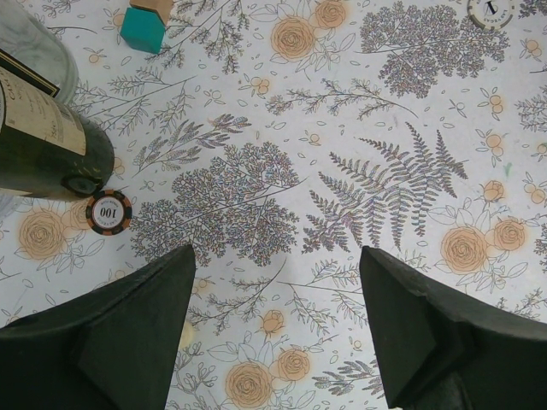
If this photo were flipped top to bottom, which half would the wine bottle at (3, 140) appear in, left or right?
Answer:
left
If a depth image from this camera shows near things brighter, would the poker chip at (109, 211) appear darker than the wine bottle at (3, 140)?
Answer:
yes
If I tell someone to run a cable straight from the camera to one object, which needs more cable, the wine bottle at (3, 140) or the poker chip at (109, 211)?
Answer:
the poker chip
